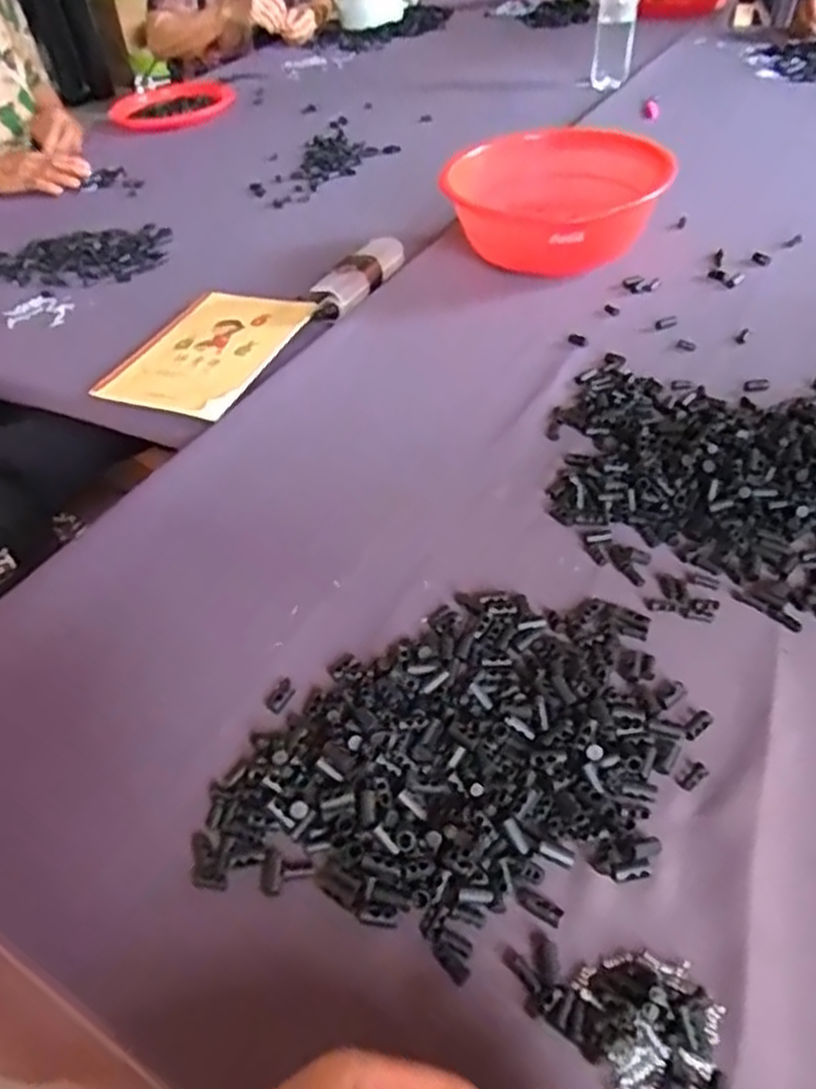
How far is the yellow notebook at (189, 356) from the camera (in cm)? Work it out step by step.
Edges: (89, 393), (317, 305)
True size ≈ 25.0 cm
Apparent size = √((317 - 89)² + (393 - 305)²) = 244 px
Focal length ≈ 770 px
Depth = focal length · true size / apparent size = 770 · 25.0 / 244 = 78.9 cm
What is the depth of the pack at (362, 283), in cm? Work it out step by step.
Edges: (313, 317), (402, 244)
True size ≈ 12.7 cm
Apparent size = √((402 - 313)² + (317 - 244)²) = 115 px
Depth = focal length · true size / apparent size = 770 · 12.7 / 115 = 85.0 cm
